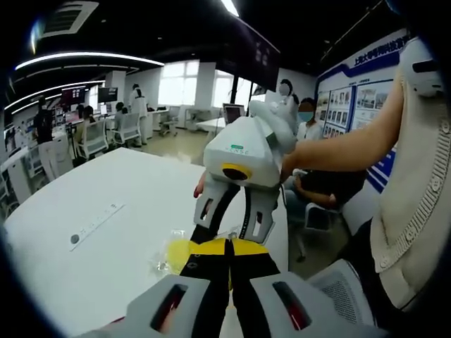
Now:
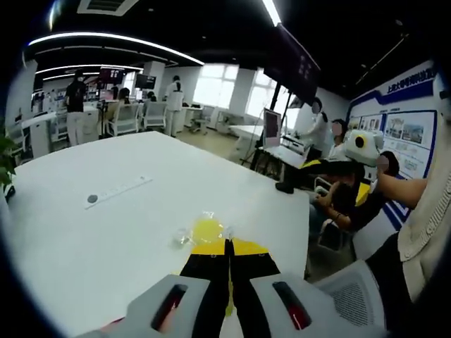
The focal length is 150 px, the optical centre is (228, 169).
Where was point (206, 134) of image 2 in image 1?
[176, 134]
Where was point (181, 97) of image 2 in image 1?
[144, 102]
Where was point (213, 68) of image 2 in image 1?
[174, 67]
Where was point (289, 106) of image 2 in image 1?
[253, 93]
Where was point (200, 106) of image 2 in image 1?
[166, 108]
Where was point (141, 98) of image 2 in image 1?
[107, 112]
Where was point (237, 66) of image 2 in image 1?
[197, 61]
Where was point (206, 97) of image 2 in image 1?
[171, 97]
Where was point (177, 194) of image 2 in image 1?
[148, 216]
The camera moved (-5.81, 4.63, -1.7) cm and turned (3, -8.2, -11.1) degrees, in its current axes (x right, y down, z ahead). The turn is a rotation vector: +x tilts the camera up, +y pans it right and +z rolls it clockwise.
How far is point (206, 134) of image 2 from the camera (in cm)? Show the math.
Match in image 1: (176, 134)
Lens distortion: small
Without the rotation = (176, 134) rotated by (-3, 8.2, 11.1) degrees = (206, 136)
Parallax in y = 136 - 134 = 2 px, too small to triangulate
Depth ≈ 471.8 cm
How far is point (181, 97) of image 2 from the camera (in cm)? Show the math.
Match in image 1: (144, 102)
Lens distortion: too large to triangulate
Depth ≈ 315.2 cm
